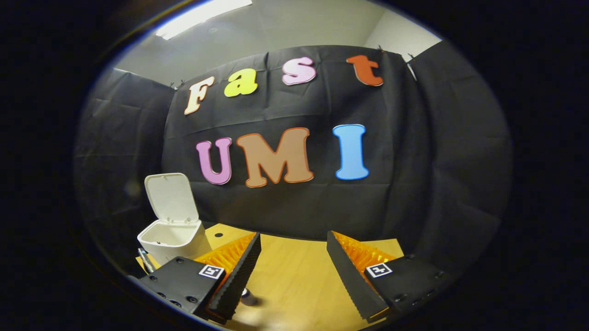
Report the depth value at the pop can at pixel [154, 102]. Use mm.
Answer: not in view
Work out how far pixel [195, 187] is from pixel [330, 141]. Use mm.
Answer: 867 mm
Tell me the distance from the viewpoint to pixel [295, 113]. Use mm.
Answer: 657 mm
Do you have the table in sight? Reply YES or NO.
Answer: YES
